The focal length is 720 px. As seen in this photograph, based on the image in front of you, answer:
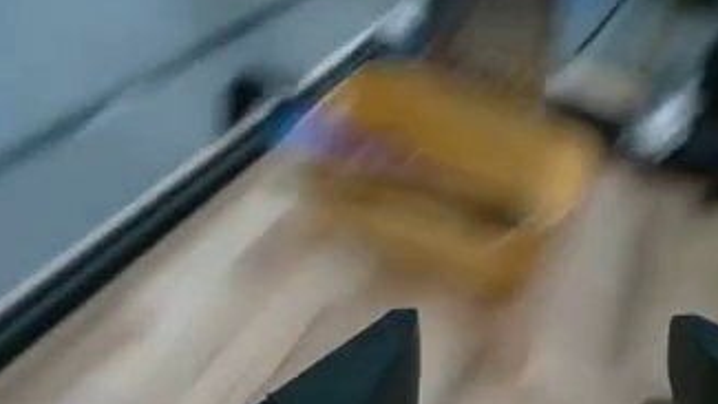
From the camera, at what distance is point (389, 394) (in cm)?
8.4

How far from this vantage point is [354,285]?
0.50 metres

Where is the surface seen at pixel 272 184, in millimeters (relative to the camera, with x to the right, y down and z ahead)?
(-65, -14, 584)

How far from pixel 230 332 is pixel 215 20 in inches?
93.10

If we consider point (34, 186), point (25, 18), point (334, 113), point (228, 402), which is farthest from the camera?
point (25, 18)

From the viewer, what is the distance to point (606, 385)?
0.45 meters

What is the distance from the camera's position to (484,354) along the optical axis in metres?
0.46

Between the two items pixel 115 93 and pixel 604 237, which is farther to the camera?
pixel 115 93

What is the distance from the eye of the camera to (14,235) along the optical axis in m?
1.77

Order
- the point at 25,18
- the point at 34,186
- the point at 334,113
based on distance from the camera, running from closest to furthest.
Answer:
1. the point at 334,113
2. the point at 34,186
3. the point at 25,18

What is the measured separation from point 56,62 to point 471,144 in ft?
6.79

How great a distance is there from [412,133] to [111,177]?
4.892 ft

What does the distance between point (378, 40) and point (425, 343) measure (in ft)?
1.29

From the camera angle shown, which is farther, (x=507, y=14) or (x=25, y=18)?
(x=25, y=18)

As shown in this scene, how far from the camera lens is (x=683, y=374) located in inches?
3.65

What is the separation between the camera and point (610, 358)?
465mm

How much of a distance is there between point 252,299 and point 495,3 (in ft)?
0.98

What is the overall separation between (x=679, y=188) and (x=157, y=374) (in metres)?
0.47

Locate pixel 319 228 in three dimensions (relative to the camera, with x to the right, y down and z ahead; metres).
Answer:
(-0.027, 0.020, 0.548)

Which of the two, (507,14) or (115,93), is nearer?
(507,14)

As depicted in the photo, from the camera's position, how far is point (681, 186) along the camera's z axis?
63.2 cm

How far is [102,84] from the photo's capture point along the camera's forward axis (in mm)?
2291

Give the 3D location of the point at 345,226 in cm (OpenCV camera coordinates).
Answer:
(-0.8, 1.8, 54.9)
